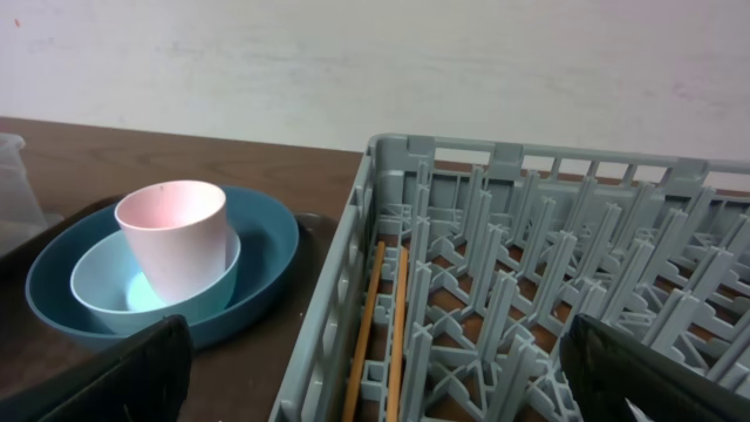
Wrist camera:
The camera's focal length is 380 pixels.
From the pink cup, is the light-blue bowl at (110, 287) down or up in the frame?
Answer:
Down.
Which horizontal direction, as seen in the wrist camera image, should the light-blue bowl at (110, 287) be moved so it's aligned with the gripper?
Answer:
Right.
Say the pink cup slides left. Does it end up farther from the gripper? Return a boolean.
Answer:
True
If we drive the gripper forward 0.08 meters, do the fingertips go past the point where they'd be even with the light-blue bowl at (110, 287)? Return a boolean.
Answer:
False
Would the gripper's fingertips stop short of the pink cup on a forward move of 0.16 meters? Return a boolean.
Answer:
True
